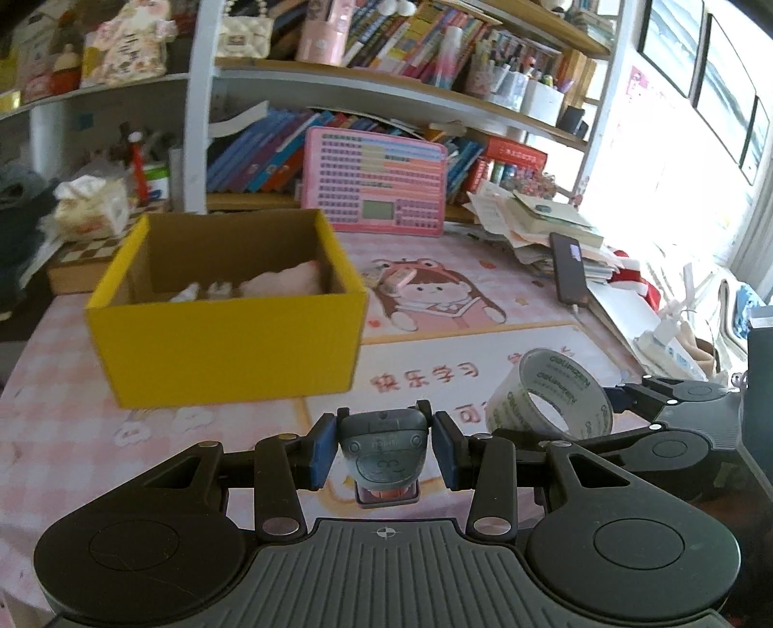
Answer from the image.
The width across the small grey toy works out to 31 millimeters.
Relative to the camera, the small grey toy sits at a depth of 128 millimeters.
